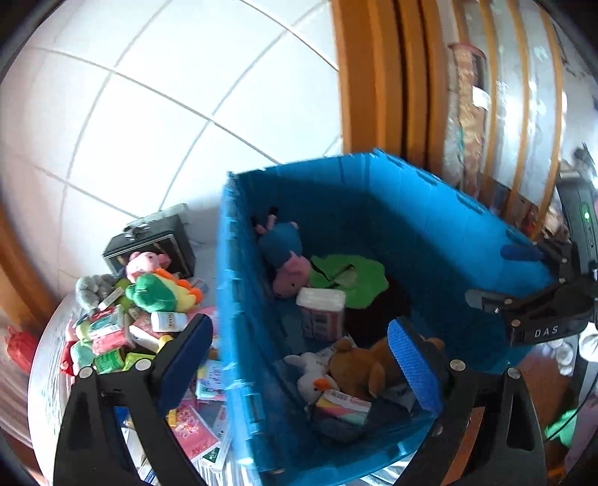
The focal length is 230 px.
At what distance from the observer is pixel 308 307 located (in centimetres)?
41.6

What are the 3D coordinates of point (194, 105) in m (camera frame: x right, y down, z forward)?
(-0.332, -0.470, 0.571)

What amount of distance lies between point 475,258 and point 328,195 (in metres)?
0.396

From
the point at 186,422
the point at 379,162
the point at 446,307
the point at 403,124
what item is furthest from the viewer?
the point at 403,124

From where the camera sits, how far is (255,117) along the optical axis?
0.663 meters

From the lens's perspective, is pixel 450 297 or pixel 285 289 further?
pixel 285 289

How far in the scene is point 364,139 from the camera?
0.702 meters

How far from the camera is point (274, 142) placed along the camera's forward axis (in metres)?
0.734

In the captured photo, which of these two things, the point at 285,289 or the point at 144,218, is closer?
the point at 285,289

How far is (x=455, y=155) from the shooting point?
2.660 ft

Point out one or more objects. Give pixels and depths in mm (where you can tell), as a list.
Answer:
- black box (157, 239): 583 mm
- table (48, 374)

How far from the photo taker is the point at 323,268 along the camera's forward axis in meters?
0.593

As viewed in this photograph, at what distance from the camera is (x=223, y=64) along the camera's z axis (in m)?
0.517

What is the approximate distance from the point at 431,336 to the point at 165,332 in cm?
60.2

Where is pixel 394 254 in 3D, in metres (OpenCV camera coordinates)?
(0.245, 0.007, 0.557)

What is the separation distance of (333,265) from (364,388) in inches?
13.35

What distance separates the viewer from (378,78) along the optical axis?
57.1 cm

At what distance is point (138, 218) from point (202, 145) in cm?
36.2
